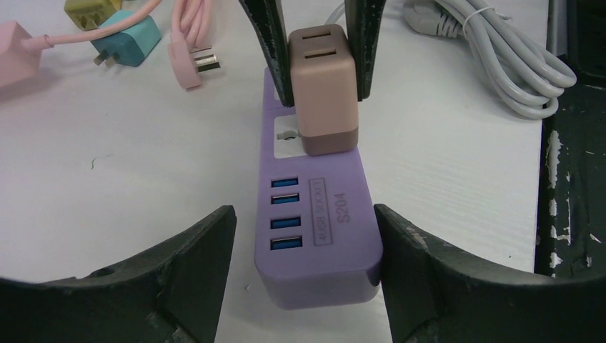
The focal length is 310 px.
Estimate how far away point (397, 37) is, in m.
0.28
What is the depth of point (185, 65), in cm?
24.3
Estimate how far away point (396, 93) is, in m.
0.24
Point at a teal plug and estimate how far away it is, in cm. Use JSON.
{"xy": [125, 48], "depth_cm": 27.1}
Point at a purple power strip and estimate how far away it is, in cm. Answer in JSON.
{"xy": [319, 246], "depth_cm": 11.5}
